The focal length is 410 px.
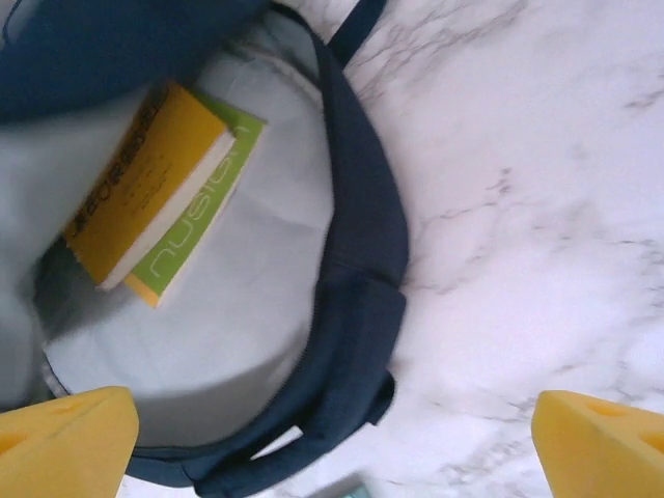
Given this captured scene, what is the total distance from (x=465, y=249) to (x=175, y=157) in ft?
0.660

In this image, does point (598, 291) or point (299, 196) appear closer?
point (598, 291)

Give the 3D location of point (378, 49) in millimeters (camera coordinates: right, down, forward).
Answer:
(31, -135, 271)

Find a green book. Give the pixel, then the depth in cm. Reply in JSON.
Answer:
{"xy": [199, 231], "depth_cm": 28.1}

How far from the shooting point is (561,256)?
0.214 m

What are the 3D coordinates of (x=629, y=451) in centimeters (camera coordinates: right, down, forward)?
(4.7, 3.2, 6.5)

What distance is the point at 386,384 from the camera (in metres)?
0.229

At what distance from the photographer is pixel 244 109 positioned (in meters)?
0.285

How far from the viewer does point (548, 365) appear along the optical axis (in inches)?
8.33

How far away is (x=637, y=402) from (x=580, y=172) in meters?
0.116

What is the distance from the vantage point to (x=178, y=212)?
285 millimetres

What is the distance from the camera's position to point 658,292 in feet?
0.639

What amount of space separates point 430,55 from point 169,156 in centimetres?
18.6

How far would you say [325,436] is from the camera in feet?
0.677

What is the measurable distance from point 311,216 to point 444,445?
16.1cm

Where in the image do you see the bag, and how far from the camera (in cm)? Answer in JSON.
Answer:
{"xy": [358, 260], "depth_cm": 19.2}

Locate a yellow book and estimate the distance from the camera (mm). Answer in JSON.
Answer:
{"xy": [146, 183], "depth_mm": 288}

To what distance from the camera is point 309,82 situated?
278mm

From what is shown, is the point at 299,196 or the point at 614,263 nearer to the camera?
the point at 614,263
